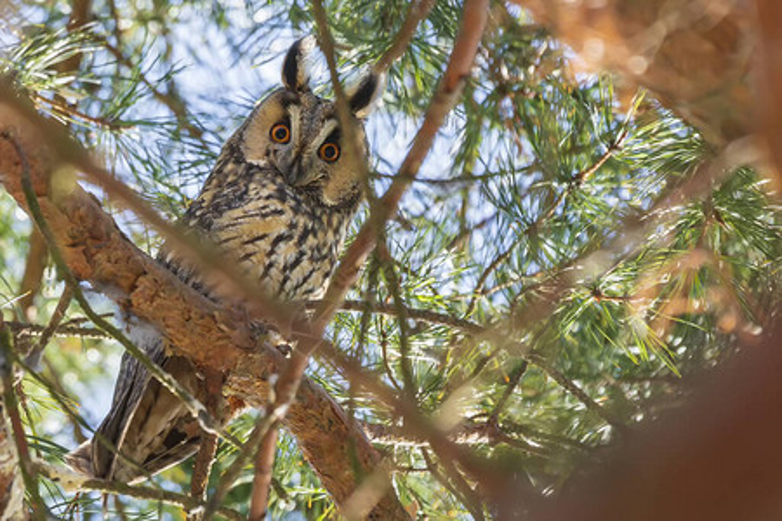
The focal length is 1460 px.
What's the grasp width for the owl seen at 258,235, in centimetres? Answer in JSON. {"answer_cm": 10.4}
